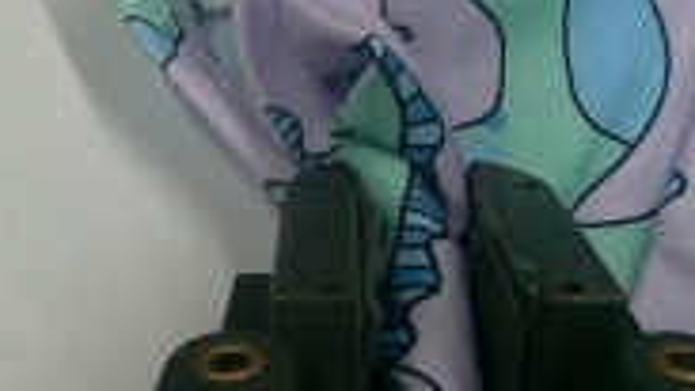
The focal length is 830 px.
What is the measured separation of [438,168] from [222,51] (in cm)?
3.9

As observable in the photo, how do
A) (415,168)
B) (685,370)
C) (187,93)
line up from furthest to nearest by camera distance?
1. (187,93)
2. (415,168)
3. (685,370)

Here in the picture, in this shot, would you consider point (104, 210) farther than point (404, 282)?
Yes

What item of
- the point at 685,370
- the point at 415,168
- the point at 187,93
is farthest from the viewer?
the point at 187,93

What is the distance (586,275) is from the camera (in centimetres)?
7.3

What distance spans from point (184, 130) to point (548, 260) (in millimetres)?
63

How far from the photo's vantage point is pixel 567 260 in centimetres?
7.5

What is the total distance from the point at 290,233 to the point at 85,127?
5.9 centimetres

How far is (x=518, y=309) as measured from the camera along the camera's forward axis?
0.073 m

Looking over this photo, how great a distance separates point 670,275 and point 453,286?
0.023 m

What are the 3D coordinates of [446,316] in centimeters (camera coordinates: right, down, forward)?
(1.0, 1.2, 8.3)

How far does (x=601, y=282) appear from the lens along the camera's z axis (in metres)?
0.072

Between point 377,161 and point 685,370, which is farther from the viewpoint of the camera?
point 377,161

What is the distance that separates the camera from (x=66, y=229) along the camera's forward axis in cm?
11.8

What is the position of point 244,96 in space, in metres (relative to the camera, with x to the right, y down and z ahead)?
(-0.013, -0.013, 0.108)

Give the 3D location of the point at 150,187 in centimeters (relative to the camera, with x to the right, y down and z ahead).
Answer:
(-2.9, -0.1, 12.2)

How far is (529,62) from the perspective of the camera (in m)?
0.099

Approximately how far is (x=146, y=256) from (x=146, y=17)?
33 mm

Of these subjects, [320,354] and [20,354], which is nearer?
[320,354]

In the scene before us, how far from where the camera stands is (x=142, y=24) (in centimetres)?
11.3

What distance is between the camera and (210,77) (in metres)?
0.111

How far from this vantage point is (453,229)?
0.298 ft
